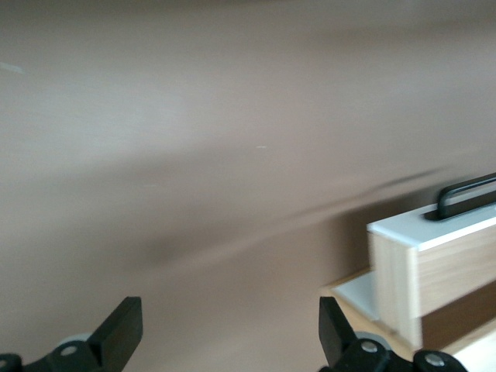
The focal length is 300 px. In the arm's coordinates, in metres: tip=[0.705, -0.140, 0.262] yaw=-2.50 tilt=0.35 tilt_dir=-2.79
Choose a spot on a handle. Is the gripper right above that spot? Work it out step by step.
Handle: pixel (445, 211)
Going straight down, the gripper lands at: (178, 202)
Offset right in the picture ≈ 0.338 m
Offset up in the picture ≈ -0.018 m
Picture right, in the arm's axes = (cos(yaw), sin(yaw)) = (cos(-2.50), sin(-2.50)) = (-0.801, -0.598)
Picture up, in the arm's axes = (-sin(yaw), cos(yaw)) = (0.598, -0.801)
Move = offset right * picture right + offset up * picture up = 0.338 * (-0.801, -0.598) + (-0.018) * (0.598, -0.801) = (-0.282, -0.188) m
Target = tip + move = (0.705, -0.140) + (-0.282, -0.188) = (0.423, -0.328) m
Distance to move = sqrt((-0.282)^2 + (-0.188)^2) = 0.339 m
Lined up (within 0.02 m)? 0.339 >= 0.02, so no
